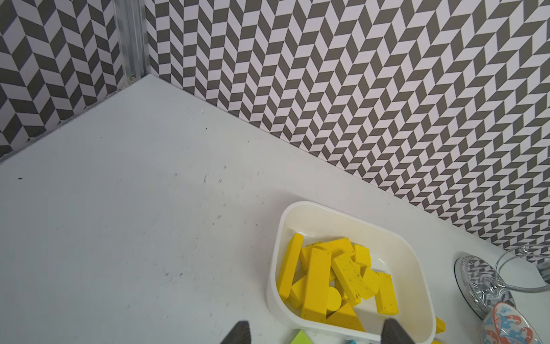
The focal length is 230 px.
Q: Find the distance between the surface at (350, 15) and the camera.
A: 38.0 centimetres
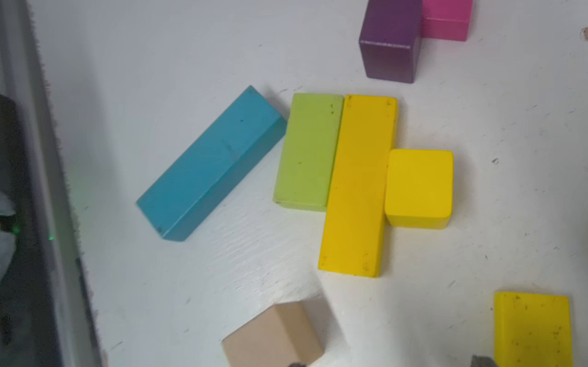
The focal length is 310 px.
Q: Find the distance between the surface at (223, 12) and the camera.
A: 24.3 centimetres
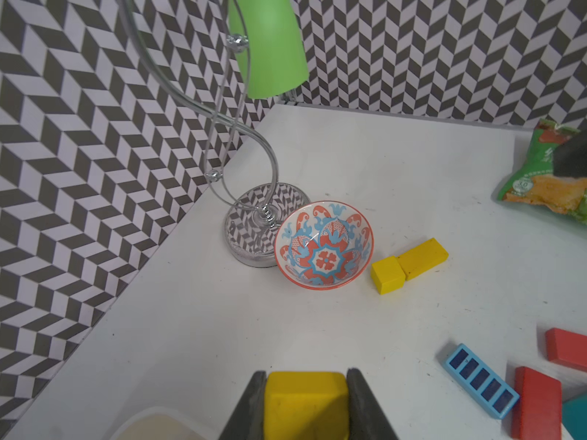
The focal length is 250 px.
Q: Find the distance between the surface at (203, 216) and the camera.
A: 43.9 centimetres
